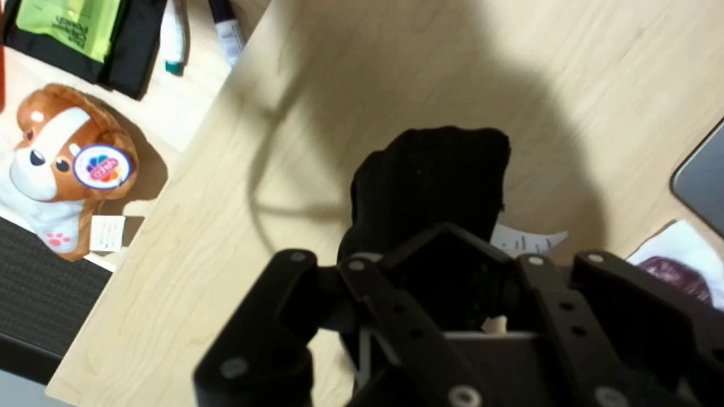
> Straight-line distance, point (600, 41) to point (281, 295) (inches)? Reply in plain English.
Approximately 12.9 in.
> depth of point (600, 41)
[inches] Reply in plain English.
Roughly 12.6 in from the viewpoint.
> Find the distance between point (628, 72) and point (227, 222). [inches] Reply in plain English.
About 13.4 in, straight-line.
